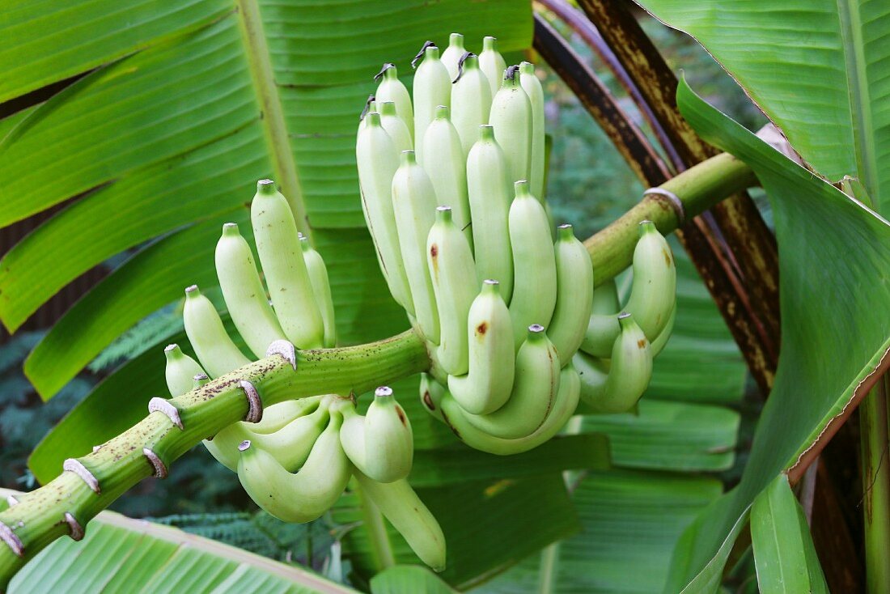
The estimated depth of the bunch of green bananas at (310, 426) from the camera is 0.708 m.
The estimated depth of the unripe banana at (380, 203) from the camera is 0.720 m.
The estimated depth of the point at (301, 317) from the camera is 0.708 m.
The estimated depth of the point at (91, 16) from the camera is 0.900 m.
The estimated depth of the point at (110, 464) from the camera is 0.570 m.
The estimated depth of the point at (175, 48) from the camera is 0.930 m.
